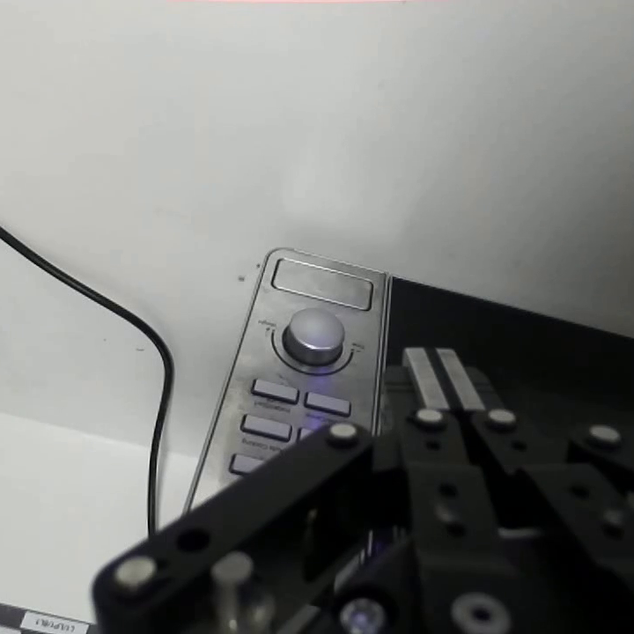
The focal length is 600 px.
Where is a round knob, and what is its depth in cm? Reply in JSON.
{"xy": [311, 335], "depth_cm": 31.5}
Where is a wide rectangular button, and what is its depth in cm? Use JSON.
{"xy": [319, 401], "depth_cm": 29.9}
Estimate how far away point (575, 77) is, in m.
0.293
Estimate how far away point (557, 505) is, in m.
0.092
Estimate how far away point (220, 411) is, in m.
0.285
